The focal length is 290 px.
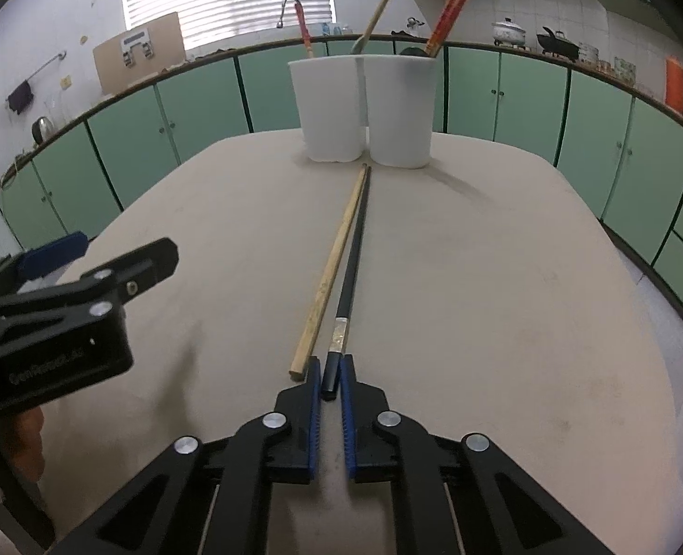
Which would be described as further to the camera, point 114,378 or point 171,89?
point 171,89

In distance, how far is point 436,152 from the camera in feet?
1.052

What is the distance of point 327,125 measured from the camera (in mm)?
275

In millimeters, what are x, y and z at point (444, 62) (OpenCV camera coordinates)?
(728, -1505, 1491)

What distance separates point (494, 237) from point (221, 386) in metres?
0.200

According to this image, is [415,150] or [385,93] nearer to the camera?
[385,93]

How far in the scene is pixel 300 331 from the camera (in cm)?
14.4

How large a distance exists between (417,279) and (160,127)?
1605 mm

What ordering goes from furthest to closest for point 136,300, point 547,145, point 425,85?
point 547,145
point 425,85
point 136,300

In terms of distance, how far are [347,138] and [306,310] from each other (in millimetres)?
216

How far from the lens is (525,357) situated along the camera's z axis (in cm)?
11.9

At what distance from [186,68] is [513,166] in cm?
153.3

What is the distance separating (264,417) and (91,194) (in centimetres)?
185.4

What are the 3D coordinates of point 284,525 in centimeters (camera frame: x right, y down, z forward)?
(-2.0, 9.2, 7.6)

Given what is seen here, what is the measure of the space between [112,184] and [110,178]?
39 millimetres

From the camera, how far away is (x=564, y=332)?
126mm

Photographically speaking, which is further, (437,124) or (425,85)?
(437,124)

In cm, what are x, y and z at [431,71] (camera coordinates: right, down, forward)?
(8.6, -19.3, 20.8)

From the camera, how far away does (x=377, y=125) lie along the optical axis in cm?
26.4

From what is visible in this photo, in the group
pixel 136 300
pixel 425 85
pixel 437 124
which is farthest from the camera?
pixel 437 124

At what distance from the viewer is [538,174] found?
27.8 centimetres

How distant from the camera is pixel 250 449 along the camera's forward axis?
0.061 metres

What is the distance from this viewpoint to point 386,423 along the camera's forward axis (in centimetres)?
7.4
